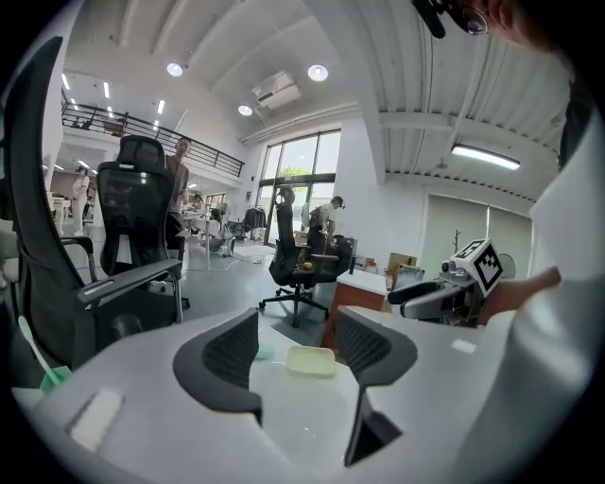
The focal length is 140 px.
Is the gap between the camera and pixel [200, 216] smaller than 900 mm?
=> No
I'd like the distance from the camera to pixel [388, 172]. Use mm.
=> It's 3063 mm away.
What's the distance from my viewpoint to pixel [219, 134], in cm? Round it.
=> That's 465 cm.
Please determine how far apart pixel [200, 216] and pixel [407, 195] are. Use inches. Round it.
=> approx 170 in
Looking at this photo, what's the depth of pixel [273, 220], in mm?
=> About 5434 mm from the camera.
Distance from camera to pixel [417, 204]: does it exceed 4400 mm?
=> No
